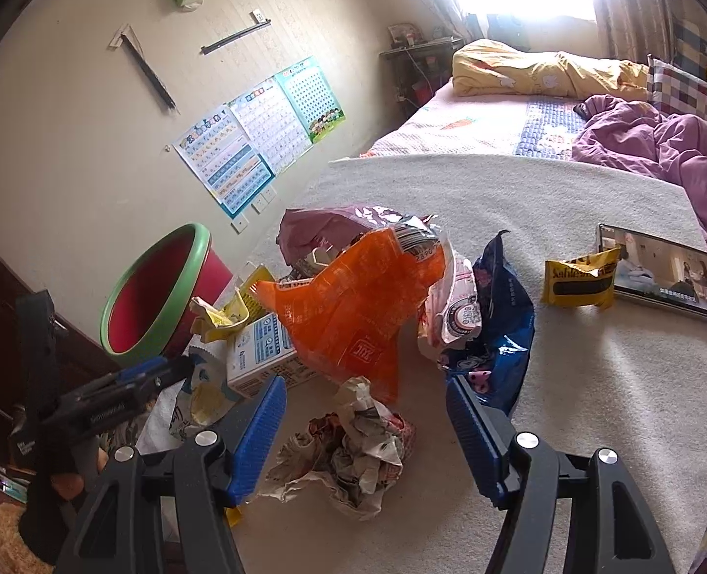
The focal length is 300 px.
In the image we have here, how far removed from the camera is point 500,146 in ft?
3.004

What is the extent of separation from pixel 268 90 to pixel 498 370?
1956 mm

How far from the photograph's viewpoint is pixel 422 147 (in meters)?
1.076

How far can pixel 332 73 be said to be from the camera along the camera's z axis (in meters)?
1.809

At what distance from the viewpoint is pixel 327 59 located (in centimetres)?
173.2

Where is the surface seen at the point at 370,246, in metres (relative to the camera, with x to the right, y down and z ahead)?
(0.009, -0.021, 0.155)

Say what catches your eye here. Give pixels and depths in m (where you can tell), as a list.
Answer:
- orange bag (359, 304): 0.168 m
- phone (672, 275)
- yellow packet (579, 279): 0.157 m
- bin (154, 294): 0.465 m
- crumpled paper wad (359, 450)
- blue bag (506, 318): 0.163 m

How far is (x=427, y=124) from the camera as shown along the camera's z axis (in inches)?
47.56

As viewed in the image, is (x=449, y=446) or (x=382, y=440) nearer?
(x=382, y=440)

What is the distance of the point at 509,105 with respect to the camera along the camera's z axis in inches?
43.24

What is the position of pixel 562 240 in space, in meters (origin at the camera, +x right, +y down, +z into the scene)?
(0.181, -0.043, 0.213)

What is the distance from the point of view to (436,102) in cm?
136.7

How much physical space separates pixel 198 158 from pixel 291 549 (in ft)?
5.494

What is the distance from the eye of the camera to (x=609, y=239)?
181 millimetres

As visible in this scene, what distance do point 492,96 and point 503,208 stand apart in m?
1.447

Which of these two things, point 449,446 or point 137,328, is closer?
point 449,446

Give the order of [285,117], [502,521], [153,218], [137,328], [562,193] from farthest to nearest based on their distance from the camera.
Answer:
[285,117]
[153,218]
[137,328]
[562,193]
[502,521]

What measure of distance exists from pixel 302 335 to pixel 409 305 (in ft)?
0.218
